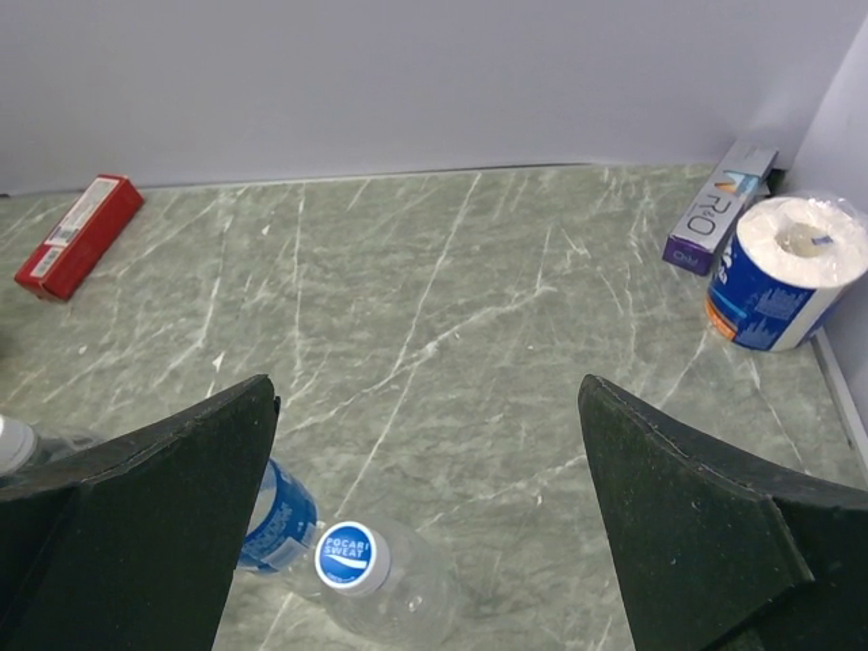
Prompt: An arm moving in from the image's right side grabs the first object it reaches horizontally. Which is it, the toilet roll at (796, 250) or the cap at (354, 559)?
Response: The toilet roll

Prompt: If the arm drove the camera straight at either of the bottle at (381, 582) or the toilet roll at (796, 250) at the same speed, which would leave more time to stop before impact?
Response: The toilet roll

Prompt: Knock the cap at (354, 559) into the toilet roll at (796, 250): which way does the toilet roll at (796, 250) go on camera, right or left?
Response: Right

